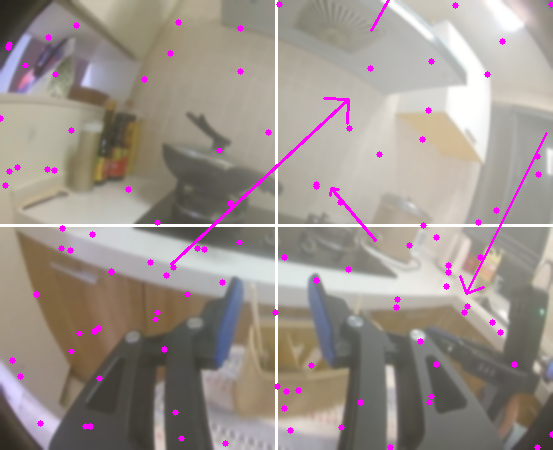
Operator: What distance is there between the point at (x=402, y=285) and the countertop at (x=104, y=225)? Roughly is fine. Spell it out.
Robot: Seventy-seven centimetres.
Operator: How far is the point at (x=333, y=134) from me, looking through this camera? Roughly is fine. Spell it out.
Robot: Eighty-eight centimetres.
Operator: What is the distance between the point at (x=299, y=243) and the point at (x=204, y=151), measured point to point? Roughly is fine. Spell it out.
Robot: Thirty-five centimetres.
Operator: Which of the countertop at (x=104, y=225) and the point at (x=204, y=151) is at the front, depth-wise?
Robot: The countertop at (x=104, y=225).
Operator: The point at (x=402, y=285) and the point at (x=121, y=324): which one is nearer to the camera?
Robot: The point at (x=121, y=324).
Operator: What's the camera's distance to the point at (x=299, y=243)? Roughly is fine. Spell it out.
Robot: Fifty-eight centimetres.
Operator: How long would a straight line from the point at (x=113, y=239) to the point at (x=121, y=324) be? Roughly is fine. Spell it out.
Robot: Twenty-one centimetres.
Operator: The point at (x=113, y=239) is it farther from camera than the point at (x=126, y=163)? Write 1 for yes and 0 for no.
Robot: 0
